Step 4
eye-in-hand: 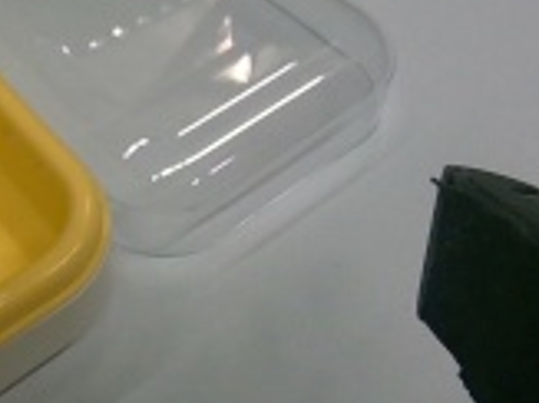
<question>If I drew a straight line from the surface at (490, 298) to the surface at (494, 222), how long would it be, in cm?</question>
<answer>I get 0.9 cm.</answer>
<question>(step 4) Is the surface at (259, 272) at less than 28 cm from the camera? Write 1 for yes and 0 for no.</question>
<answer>1</answer>
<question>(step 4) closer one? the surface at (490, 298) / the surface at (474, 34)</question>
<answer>Should be the surface at (490, 298).</answer>
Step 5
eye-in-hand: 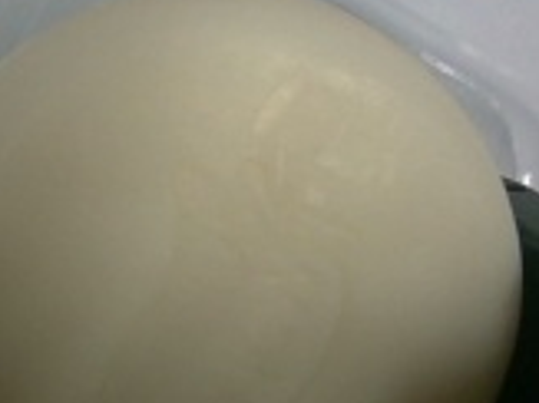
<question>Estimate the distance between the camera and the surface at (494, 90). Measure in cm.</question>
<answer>Approximately 15.9 cm.</answer>
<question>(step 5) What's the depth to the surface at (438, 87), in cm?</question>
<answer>The camera is 8.0 cm from the surface at (438, 87).</answer>
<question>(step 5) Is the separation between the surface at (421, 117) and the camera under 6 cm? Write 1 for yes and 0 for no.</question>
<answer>0</answer>
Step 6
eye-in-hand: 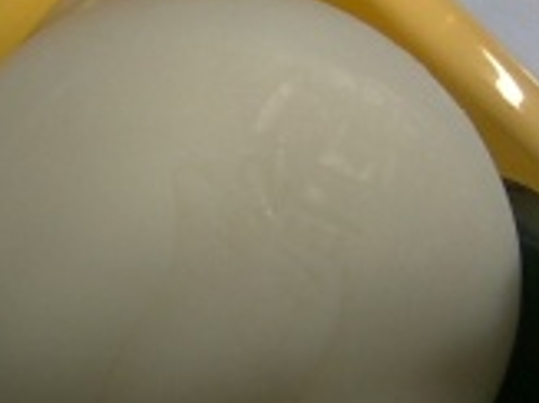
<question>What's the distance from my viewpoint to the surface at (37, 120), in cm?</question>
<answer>It's 6.9 cm away.</answer>
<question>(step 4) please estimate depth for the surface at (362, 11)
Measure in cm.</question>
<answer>Close to 24.0 cm.</answer>
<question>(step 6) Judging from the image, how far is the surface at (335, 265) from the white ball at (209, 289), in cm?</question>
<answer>The distance is about 1.2 cm.</answer>
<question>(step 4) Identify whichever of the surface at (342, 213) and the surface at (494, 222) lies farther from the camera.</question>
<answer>The farther one is the surface at (342, 213).</answer>
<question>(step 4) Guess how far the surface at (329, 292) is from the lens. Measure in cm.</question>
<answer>That's 18.1 cm.</answer>
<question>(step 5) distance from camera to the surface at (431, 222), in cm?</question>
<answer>Roughly 7.6 cm from the viewpoint.</answer>
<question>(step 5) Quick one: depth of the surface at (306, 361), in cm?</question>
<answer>The surface at (306, 361) sits about 7.3 cm away.</answer>
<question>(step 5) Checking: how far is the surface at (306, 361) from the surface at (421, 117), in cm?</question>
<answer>Approximately 2.7 cm.</answer>
